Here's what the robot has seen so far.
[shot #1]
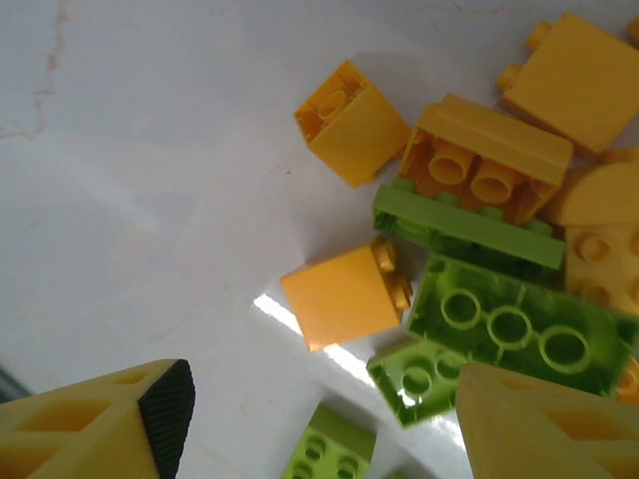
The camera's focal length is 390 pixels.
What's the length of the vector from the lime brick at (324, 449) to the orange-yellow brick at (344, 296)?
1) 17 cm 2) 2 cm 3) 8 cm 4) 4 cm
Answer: 3) 8 cm
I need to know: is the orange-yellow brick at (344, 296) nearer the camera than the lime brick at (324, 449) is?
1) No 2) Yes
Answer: 2) Yes
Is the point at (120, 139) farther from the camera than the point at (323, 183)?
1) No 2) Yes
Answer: 2) Yes
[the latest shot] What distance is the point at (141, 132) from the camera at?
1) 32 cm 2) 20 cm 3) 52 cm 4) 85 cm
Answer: 2) 20 cm
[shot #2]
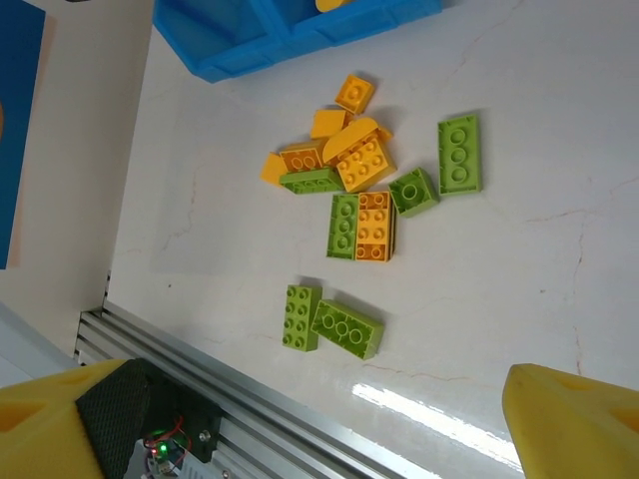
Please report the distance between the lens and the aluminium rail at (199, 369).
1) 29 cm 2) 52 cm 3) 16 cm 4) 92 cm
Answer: 2) 52 cm
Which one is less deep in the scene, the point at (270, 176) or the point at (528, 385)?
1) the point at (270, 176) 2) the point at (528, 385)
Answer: 2) the point at (528, 385)
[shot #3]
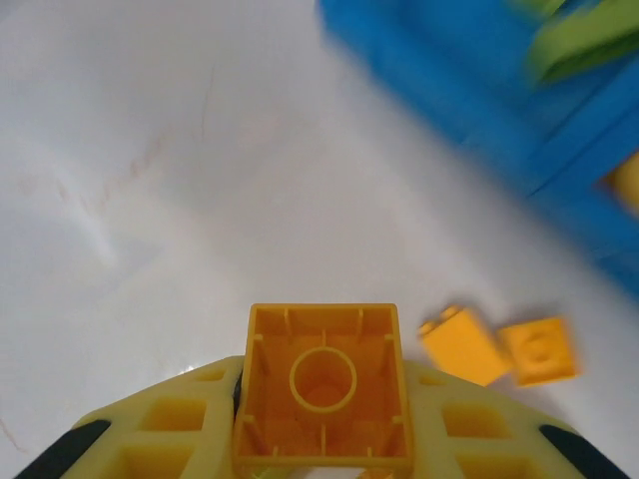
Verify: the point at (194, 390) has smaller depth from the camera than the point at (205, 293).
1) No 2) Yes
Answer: 2) Yes
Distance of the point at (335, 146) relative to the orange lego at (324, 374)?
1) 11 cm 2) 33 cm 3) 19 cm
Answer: 3) 19 cm
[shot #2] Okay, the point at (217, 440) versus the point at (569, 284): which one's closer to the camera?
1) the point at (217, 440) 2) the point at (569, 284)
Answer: 2) the point at (569, 284)
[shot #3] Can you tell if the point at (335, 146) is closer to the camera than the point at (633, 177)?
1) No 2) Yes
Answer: 1) No
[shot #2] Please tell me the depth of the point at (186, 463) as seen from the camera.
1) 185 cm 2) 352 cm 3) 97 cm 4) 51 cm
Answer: 4) 51 cm
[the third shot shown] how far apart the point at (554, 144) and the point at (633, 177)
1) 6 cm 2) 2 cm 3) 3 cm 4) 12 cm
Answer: 1) 6 cm
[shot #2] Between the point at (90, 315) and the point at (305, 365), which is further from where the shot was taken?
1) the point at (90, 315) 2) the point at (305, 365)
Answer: 1) the point at (90, 315)
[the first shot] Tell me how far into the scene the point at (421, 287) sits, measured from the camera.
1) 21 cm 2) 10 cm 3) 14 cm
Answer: 3) 14 cm
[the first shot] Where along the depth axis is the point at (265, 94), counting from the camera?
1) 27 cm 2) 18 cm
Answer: 2) 18 cm
